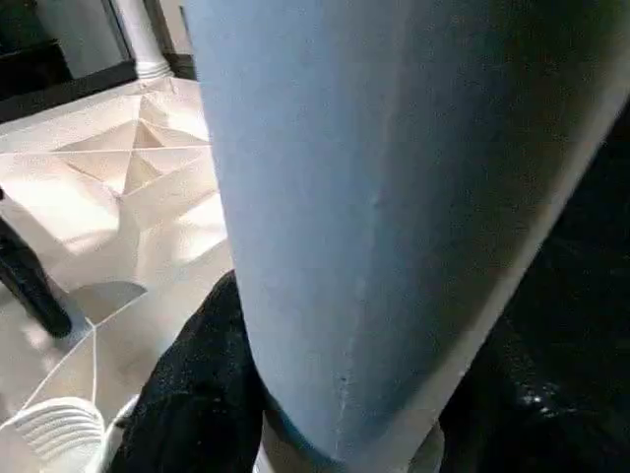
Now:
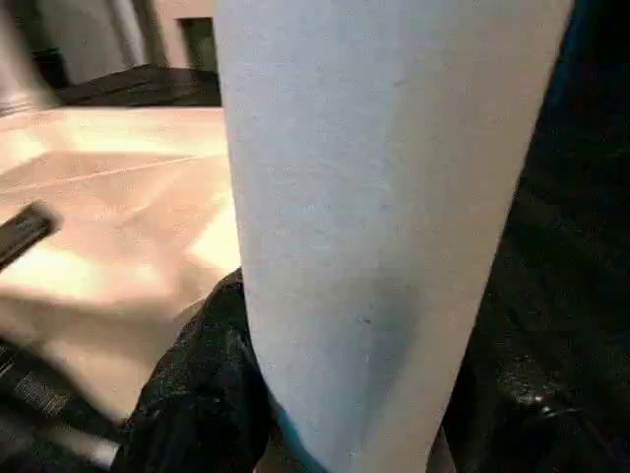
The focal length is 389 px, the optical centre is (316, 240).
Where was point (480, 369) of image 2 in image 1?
on the gripper
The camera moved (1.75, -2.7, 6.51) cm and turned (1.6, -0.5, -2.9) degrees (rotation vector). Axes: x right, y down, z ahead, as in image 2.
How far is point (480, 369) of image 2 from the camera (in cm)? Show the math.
Match in image 1: it moves with the camera, so can't triangulate
Depth by eye ≈ 6.9 cm
